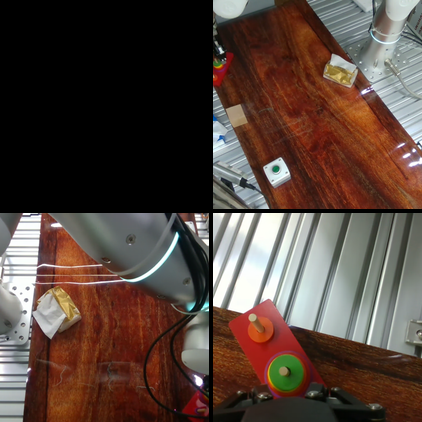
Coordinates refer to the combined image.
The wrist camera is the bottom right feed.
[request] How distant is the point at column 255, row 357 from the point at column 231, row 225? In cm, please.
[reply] 19 centimetres
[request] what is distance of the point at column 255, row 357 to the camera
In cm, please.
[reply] 29 centimetres
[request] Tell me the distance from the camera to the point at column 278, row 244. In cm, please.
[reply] 35 centimetres
